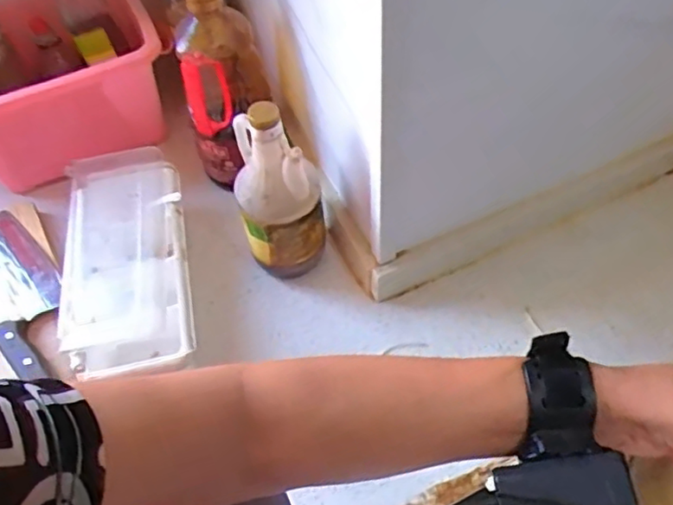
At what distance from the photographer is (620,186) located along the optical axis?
0.73m

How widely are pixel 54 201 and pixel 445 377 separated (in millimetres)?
581

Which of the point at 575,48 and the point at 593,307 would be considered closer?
the point at 575,48

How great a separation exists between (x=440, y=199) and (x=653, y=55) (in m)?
0.23

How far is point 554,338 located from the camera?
1.172ft

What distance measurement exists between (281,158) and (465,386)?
0.992 ft

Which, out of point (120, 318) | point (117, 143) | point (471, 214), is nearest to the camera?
point (120, 318)

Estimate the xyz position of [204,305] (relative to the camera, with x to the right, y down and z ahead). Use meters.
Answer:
(-0.145, 0.058, 0.692)

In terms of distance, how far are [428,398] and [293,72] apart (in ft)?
1.66

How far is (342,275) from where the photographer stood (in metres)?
0.70

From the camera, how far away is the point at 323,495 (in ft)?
1.88

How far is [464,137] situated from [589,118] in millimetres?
135

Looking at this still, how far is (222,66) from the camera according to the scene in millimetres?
687

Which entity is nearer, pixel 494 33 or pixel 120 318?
pixel 494 33

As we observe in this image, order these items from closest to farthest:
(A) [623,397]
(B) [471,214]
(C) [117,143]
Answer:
(A) [623,397] → (B) [471,214] → (C) [117,143]

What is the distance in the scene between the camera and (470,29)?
46.4 centimetres

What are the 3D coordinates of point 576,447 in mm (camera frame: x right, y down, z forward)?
(133, 108, 349)

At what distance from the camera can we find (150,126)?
2.593 feet

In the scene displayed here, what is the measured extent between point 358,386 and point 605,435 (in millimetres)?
144

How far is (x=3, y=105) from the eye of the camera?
65.4cm

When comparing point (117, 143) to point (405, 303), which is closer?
point (405, 303)

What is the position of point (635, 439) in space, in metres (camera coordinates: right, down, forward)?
(0.169, 0.106, 0.356)

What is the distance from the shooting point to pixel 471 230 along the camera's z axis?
2.213ft
